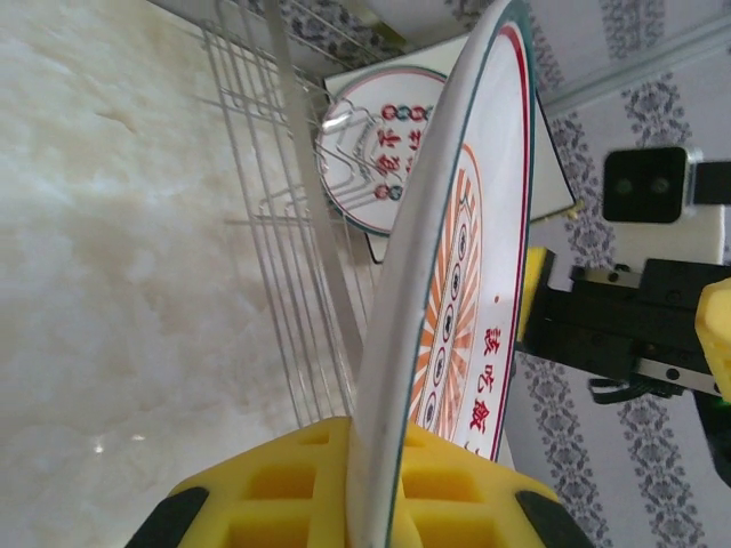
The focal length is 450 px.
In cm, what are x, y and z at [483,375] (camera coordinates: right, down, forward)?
(5.4, 4.1, 19.1)

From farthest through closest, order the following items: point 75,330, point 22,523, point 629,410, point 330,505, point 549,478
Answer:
point 549,478
point 629,410
point 75,330
point 22,523
point 330,505

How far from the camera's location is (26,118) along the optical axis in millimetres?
259

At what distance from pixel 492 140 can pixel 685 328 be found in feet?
0.515

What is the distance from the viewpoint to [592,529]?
75.9 cm

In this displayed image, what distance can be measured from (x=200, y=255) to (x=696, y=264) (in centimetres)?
30.9

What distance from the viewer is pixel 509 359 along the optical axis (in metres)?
0.211

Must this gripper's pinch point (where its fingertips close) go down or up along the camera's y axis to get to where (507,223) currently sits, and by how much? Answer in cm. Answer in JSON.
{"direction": "up", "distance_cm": 5.6}

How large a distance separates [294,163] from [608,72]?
1.799ft

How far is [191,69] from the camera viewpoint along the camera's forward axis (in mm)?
377

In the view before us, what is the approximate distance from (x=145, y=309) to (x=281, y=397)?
0.133m

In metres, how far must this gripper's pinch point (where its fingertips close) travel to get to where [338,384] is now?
0.335

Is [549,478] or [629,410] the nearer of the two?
[629,410]

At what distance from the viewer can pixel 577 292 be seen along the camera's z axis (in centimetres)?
26.2

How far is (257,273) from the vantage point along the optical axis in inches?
15.01

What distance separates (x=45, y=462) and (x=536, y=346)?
10.75 inches

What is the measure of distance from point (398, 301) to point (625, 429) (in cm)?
82.8

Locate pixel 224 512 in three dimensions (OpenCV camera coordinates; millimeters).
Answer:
(-18, 31, 59)

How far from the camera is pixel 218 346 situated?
33.0cm

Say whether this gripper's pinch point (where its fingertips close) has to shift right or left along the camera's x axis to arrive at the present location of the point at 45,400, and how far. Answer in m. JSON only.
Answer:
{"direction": "left", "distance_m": 0.164}

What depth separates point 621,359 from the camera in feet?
0.775

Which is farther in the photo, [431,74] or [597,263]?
[597,263]

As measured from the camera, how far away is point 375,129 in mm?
472

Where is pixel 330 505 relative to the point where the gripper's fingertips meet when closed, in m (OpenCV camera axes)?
(-0.005, -0.003, -0.033)

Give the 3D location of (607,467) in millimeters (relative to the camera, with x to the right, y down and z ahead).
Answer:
(416, 317, 742)

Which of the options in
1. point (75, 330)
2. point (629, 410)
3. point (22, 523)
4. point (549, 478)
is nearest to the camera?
point (22, 523)

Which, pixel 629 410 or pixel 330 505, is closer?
pixel 330 505
